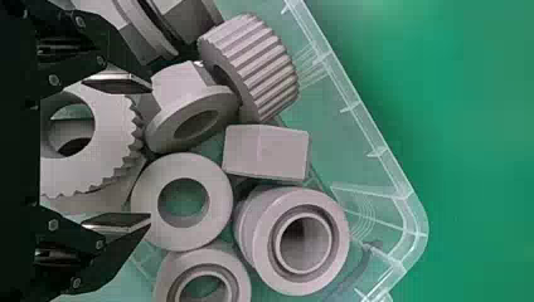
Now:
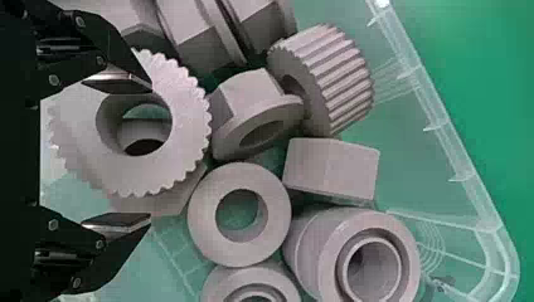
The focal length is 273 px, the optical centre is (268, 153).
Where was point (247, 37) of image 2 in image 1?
[173, 30]
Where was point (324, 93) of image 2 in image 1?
[247, 81]
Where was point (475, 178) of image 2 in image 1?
[387, 152]
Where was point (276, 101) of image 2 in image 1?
[203, 92]
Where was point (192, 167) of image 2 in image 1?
[119, 164]
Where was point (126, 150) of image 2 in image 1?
[59, 151]
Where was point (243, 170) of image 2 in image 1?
[181, 160]
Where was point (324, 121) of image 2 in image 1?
[254, 108]
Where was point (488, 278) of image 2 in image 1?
[404, 239]
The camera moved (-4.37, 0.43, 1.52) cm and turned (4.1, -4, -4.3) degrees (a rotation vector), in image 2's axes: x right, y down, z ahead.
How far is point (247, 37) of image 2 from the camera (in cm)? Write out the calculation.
Match in image 1: (173, 30)
Lens distortion: small
Without the rotation = (173, 30) rotated by (-4.1, 4, 4.3) degrees = (205, 49)
Disparity in x = 205 − 247 = -42 px
Pixels from centre = 205 − 268 = -63 px
Depth = (focal length × move right − pixels from centre × move ahead) ÷ disparity = (273 × (-4.37) − (-63) × 1.52) ÷ (-42) = (-1193.01 − (-95.76)) ÷ (-42) = -1097.25 ÷ (-42) = 26.1 cm
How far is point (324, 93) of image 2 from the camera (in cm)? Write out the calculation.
Match in image 1: (247, 81)
Lens distortion: small
Without the rotation = (247, 81) rotated by (-4.1, 4, 4.3) degrees = (271, 101)
Disparity in x = 271 − 324 = -53 px
Pixels from centre = 271 − 268 = 3 px
Depth = (focal length × move right − pixels from centre × move ahead) ÷ disparity = (273 × (-4.37) − 3 × 1.52) ÷ (-53) = (-1193.01 − 4.56) ÷ (-53) = -1197.57 ÷ (-53) = 22.6 cm
